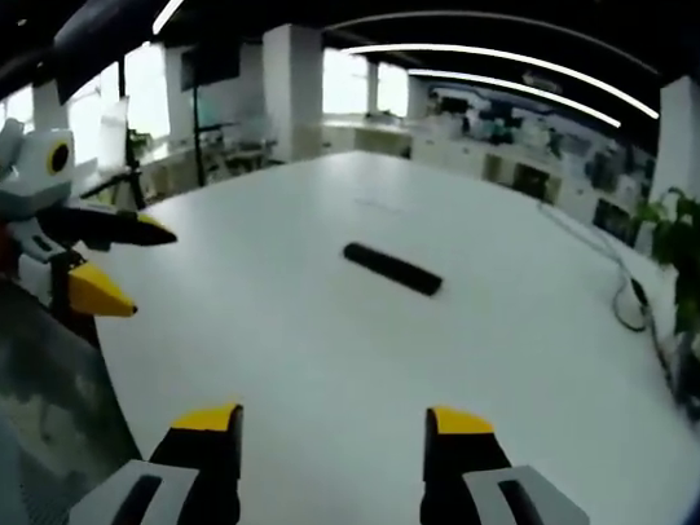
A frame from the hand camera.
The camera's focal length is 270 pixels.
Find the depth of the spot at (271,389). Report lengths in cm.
21.6
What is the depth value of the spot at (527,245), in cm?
50.2
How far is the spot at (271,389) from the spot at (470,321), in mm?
237
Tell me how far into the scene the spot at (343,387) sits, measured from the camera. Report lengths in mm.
226
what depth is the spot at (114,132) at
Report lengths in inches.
21.8
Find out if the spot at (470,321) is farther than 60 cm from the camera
no
